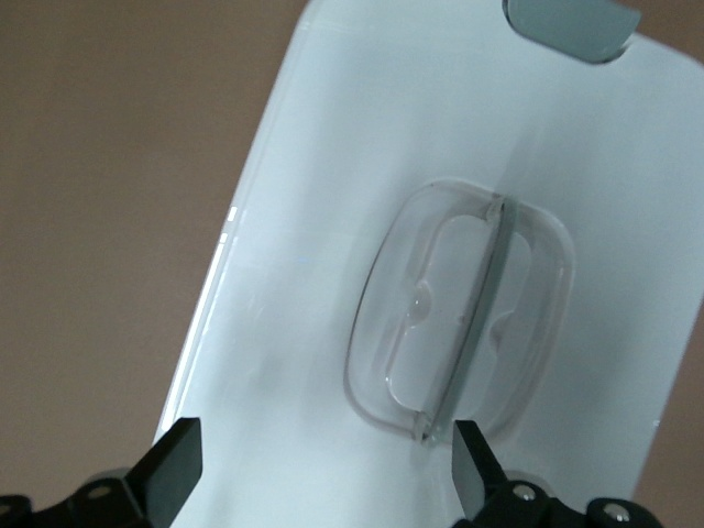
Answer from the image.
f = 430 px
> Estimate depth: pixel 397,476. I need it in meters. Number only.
0.214
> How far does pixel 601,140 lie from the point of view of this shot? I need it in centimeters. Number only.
21.3
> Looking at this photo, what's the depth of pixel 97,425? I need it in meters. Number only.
0.289
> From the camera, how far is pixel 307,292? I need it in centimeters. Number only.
20.5
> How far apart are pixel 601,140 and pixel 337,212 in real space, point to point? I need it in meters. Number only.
0.138
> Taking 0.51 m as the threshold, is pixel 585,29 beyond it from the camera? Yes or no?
no
